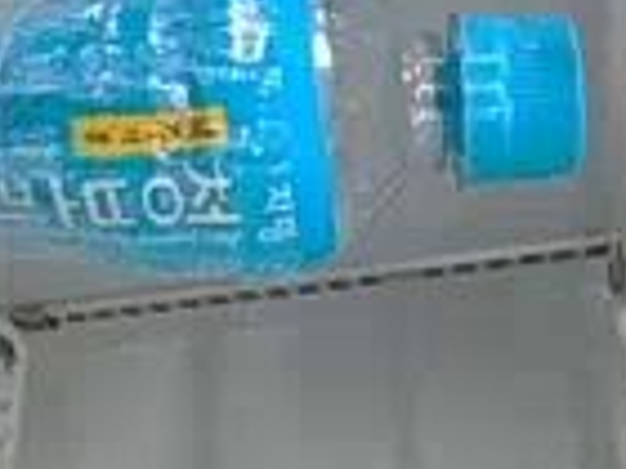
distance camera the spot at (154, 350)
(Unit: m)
0.466 meters

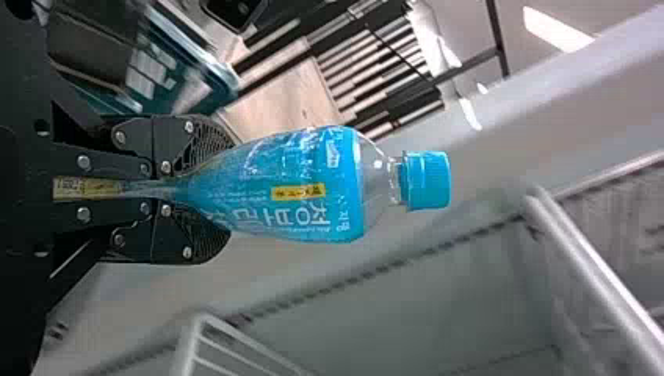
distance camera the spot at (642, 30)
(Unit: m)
0.196 meters

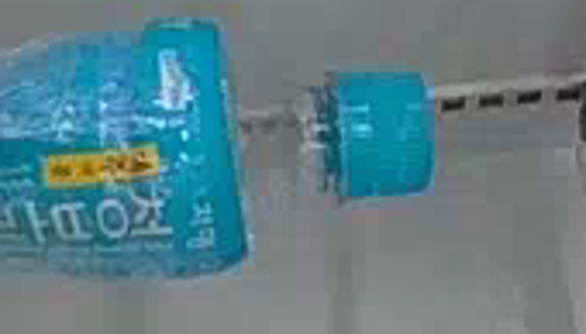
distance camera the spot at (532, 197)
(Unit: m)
0.313 meters

